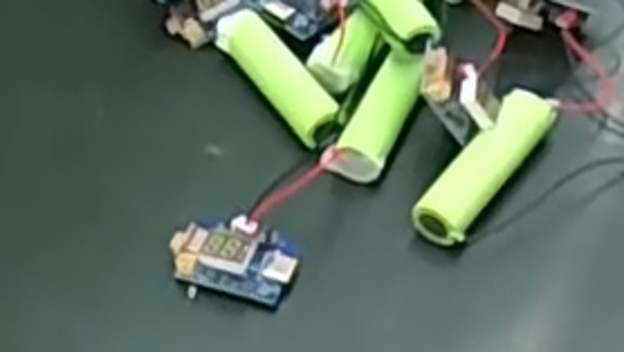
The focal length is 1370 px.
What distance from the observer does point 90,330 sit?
1.174ft

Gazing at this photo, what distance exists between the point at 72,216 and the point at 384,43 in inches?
3.98

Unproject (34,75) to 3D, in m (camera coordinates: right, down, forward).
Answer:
(-0.084, -0.031, 0.415)

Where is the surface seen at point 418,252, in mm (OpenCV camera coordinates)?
(28, 20, 369)

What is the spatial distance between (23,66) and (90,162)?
0.045m

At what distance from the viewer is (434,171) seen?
0.382 m

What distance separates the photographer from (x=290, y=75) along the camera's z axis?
1.303 ft

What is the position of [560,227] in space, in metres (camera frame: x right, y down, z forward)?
(0.067, 0.014, 0.376)

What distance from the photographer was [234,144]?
0.390m

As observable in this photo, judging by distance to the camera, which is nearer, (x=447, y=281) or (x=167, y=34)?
(x=447, y=281)

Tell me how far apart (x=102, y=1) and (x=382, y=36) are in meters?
0.096

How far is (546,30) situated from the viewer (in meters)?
0.404

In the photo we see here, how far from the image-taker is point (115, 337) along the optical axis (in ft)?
1.167

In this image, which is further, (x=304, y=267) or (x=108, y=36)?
(x=108, y=36)

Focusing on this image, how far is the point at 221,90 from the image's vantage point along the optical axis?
1.331 ft

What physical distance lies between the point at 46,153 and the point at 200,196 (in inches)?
1.99

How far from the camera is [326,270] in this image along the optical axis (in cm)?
36.3

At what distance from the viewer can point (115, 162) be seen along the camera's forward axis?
1.288ft

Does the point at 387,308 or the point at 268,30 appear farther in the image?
the point at 268,30

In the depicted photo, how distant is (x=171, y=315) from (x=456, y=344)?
74 mm

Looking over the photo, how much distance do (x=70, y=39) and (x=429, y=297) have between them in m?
0.143
